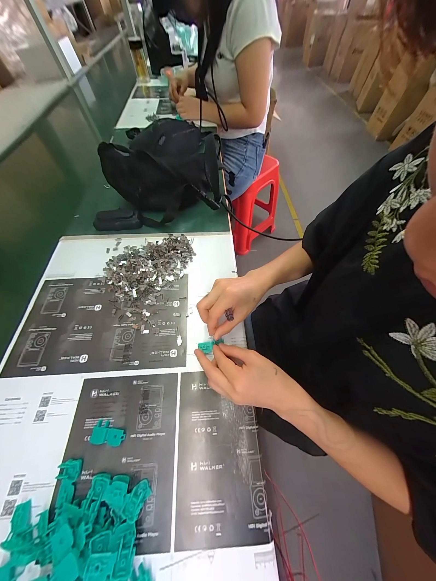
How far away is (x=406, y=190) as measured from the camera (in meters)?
0.19

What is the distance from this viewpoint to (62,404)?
270mm

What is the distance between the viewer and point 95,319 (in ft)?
1.10

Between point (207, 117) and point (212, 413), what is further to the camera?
point (207, 117)

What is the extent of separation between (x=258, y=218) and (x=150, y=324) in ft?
4.08

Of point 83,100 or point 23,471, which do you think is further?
point 83,100

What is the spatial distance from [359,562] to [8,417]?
120.4 cm

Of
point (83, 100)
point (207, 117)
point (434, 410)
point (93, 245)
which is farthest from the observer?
point (83, 100)

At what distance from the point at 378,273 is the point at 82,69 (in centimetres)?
203.6

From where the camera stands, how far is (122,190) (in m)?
0.45

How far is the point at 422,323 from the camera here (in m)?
0.17

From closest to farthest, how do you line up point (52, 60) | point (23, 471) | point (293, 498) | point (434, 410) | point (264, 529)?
point (434, 410)
point (264, 529)
point (23, 471)
point (293, 498)
point (52, 60)

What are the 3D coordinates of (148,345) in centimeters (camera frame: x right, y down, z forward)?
(-11.9, 9.3, 31.3)

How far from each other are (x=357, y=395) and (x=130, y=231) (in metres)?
0.52

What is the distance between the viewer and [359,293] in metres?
0.23

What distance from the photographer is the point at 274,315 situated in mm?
419

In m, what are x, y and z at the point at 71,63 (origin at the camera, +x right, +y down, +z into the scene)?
(-0.901, -1.392, 1.126)

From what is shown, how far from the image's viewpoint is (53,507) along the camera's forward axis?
0.21m

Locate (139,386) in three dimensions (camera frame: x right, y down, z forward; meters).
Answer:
(-0.119, 0.147, 0.281)

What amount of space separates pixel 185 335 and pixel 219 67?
0.87m

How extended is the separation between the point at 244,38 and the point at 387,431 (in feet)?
3.08

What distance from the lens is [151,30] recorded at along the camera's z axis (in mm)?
563

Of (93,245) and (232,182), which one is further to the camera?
(232,182)
